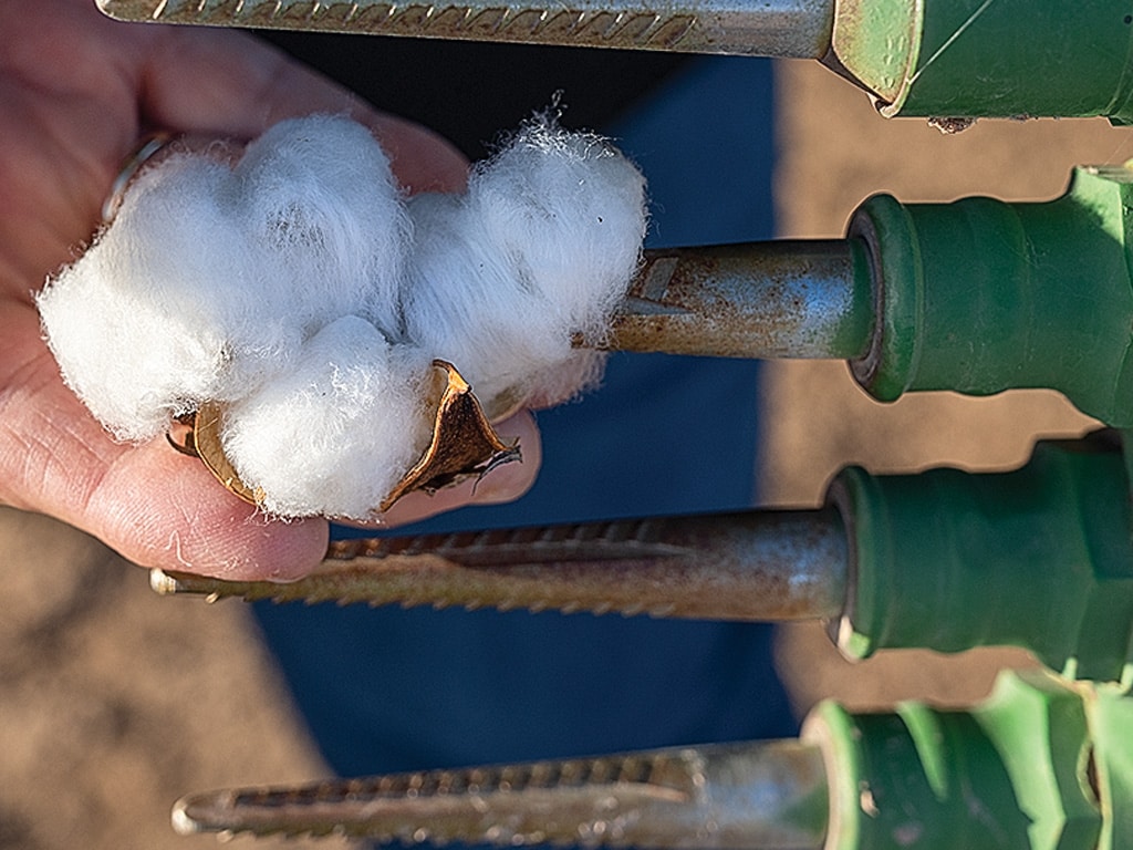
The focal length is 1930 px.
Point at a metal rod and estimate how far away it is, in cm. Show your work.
Position in the image: (586, 571)
Endpoints: (151, 577), (842, 560)
Apparent size = √((842 - 151)² + (577 - 560)²) = 691 px
Real size ≈ 11.0 cm
Distance from the camera = focal length · real size / apparent size = 1930 · 11.0 / 691 = 30.7 cm
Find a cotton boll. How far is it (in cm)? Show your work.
Position in the image: (527, 265)
Endpoints: (466, 375), (595, 137)
Apparent size = √((595 - 466)² + (375 - 137)²) = 271 px
Real size ≈ 3.9 cm
Distance from the camera = focal length · real size / apparent size = 1930 · 3.9 / 271 = 27.8 cm
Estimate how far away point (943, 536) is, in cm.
30.0
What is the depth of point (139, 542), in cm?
31.0
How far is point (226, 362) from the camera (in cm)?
26.9
